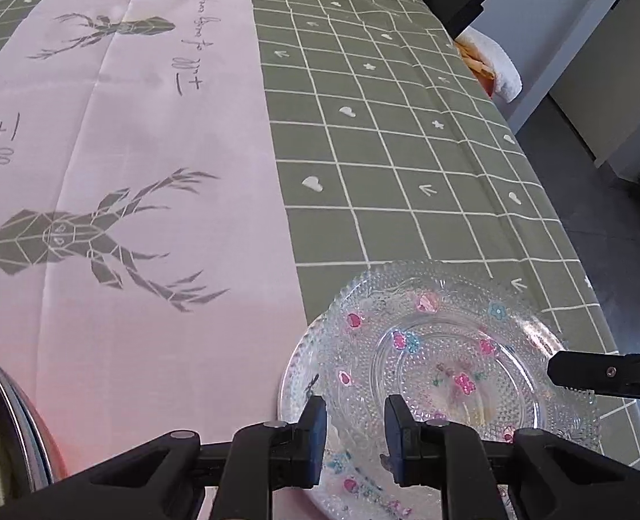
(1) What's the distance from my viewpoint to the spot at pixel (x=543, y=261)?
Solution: 33.8 centimetres.
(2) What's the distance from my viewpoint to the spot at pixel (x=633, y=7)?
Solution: 172.5 centimetres.
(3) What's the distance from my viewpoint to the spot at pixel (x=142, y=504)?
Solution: 6.1 centimetres.
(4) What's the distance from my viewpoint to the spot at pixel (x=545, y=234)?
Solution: 36.1 centimetres.
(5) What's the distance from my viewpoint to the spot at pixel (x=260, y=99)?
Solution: 35.7 centimetres.
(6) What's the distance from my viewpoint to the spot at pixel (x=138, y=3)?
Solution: 42.7 centimetres.
